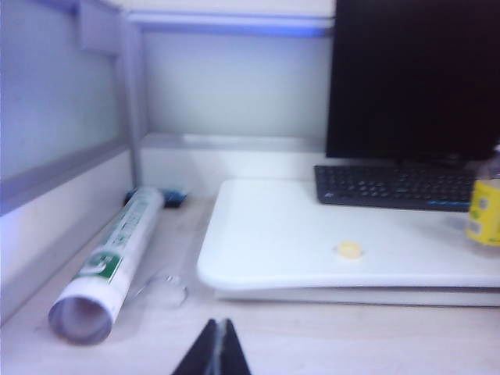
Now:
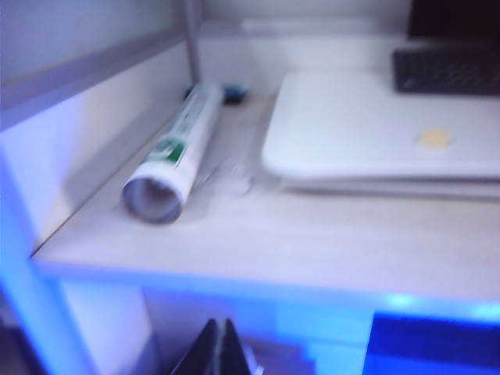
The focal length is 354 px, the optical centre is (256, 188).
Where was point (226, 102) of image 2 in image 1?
[165, 207]
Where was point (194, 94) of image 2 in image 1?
[133, 201]
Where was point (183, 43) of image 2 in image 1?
[127, 152]
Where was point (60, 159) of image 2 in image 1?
out of view
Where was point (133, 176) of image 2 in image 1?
[63, 295]
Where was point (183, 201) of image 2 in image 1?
[114, 318]
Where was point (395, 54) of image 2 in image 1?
[316, 169]
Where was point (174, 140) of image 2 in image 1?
[109, 253]
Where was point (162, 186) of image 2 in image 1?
[93, 304]
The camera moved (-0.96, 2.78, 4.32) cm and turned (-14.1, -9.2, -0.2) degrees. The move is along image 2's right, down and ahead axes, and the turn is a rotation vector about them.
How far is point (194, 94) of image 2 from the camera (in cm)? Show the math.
Match in image 1: (133, 201)
Lens distortion: small
Without the rotation = (133, 201) rotated by (14.1, 9.2, 0.2) degrees = (192, 114)
Disparity in y = 114 − 94 = 20 px
Pixels from centre = 114 − 188 = -74 px
Depth = (focal length × move down − pixels from centre × move ahead) / disparity = (354 × 2.78 − (-74) × 4.32) / 20 = (984.12 − (-319.68)) / 20 = 1303.8 / 20 = 65.2 cm
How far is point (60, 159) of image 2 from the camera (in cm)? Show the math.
Match in image 1: out of view, so can't triangulate
Estimated depth ≈ 42.1 cm
